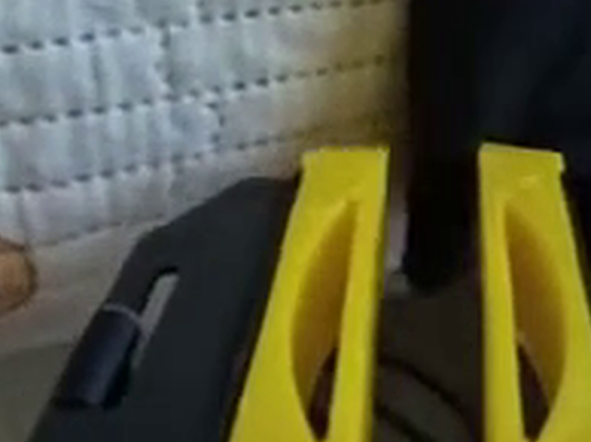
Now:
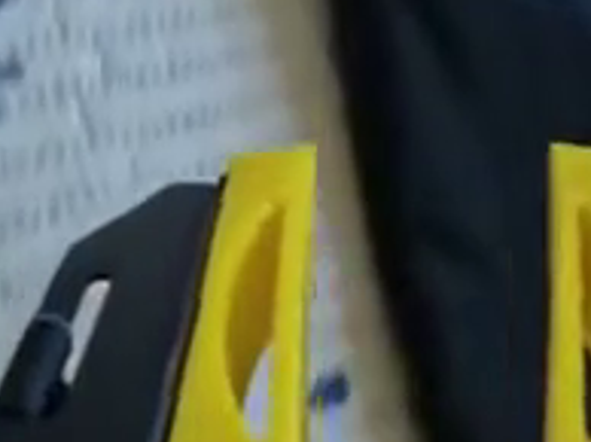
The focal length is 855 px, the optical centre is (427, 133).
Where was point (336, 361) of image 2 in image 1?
out of view
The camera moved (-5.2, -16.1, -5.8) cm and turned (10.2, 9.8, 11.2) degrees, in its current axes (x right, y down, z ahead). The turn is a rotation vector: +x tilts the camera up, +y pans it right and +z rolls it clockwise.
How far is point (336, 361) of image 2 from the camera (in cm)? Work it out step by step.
In image 1: out of view, so can't triangulate
Depth ≈ 21.7 cm
